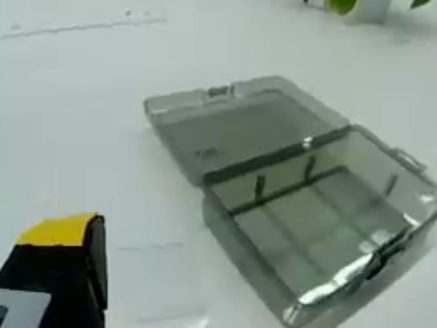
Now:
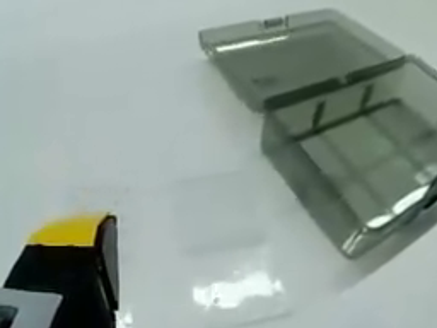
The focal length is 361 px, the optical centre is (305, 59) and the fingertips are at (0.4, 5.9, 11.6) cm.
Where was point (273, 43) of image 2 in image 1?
[218, 112]
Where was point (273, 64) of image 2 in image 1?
[217, 134]
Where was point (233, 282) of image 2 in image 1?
out of view
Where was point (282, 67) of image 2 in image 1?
[225, 138]
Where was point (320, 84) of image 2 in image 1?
[261, 157]
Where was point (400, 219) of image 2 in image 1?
[343, 290]
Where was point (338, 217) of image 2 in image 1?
[276, 292]
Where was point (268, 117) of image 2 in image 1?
[207, 192]
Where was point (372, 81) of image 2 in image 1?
[316, 151]
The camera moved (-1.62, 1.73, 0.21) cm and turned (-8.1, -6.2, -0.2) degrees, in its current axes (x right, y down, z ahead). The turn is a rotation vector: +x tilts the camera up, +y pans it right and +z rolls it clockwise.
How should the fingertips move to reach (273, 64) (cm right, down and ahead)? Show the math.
In image 1: (217, 134)
Lens distortion: too large to triangulate
Depth by eye: about 30.8 cm
Right of the camera = (x - centre x) * depth / focal length = (273 - 305) * 30.8 / 361 = -2.7 cm
Down from the camera = (y - centre y) * depth / focal length = (64 - 59) * 30.8 / 361 = 0.4 cm
From the fingertips = (right, down, depth) - fingertips = (-2.7, 0.4, 30.8) - (0.4, 5.9, 11.6) = (-3.1, -5.5, 19.2) cm
Between the fingers? no
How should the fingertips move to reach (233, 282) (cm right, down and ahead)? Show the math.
In image 1: out of view, so can't triangulate
Depth by eye: about 17.3 cm
Right of the camera: about -4.1 cm
Down from the camera: about 12.6 cm
From the fingertips = (right, down, depth) - fingertips = (-4.1, 12.6, 17.3) - (0.4, 5.9, 11.6) = (-4.5, 6.7, 5.7) cm
Between the fingers? no
